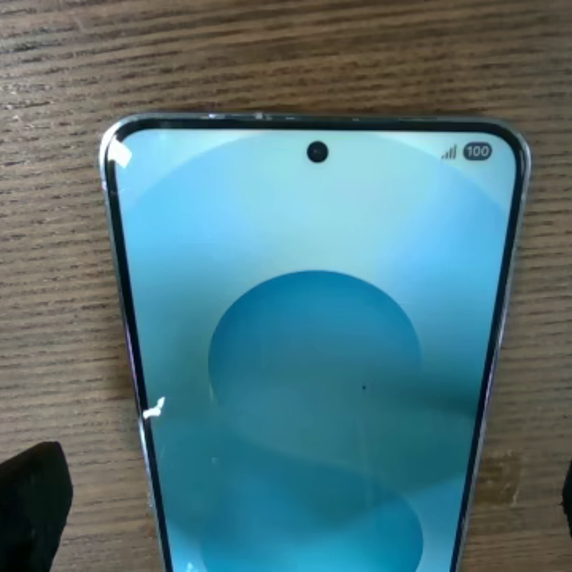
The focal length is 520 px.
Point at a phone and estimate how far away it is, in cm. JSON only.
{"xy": [313, 231], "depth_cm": 9.0}
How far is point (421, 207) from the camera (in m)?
0.089
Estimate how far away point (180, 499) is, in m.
0.116
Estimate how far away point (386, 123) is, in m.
0.087
